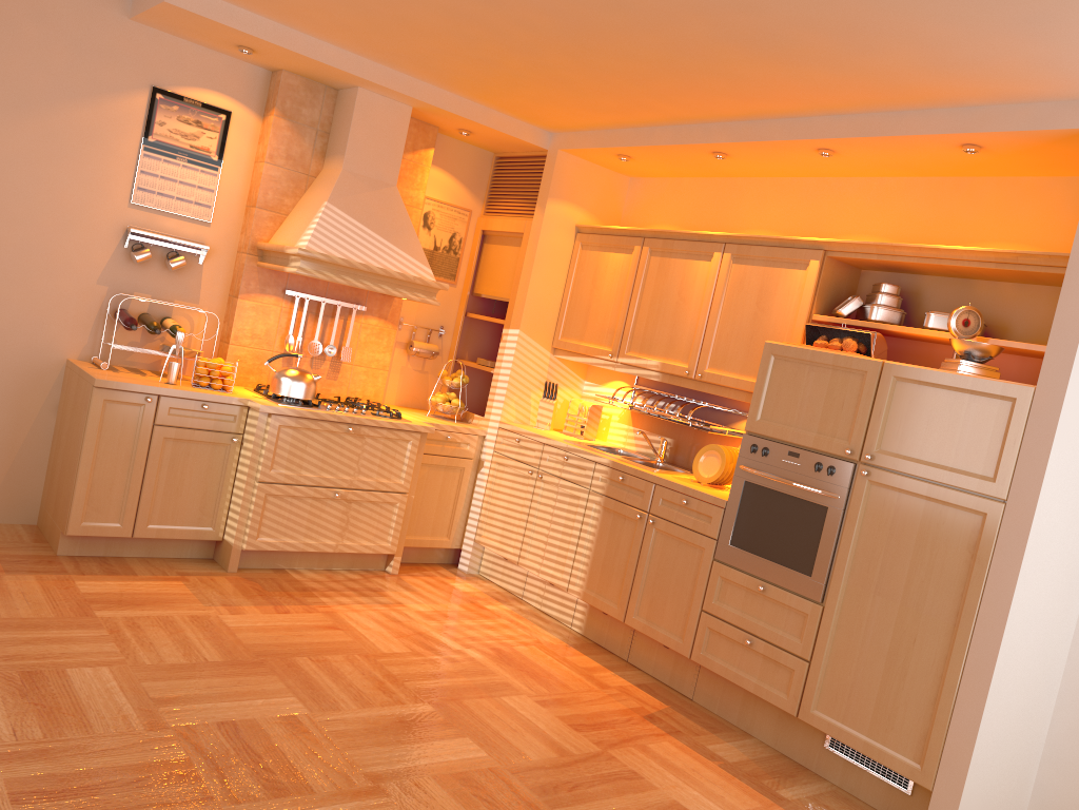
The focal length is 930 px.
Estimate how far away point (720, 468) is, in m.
4.636
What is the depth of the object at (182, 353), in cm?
493.9
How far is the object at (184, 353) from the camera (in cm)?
493.9
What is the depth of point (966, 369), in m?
3.561
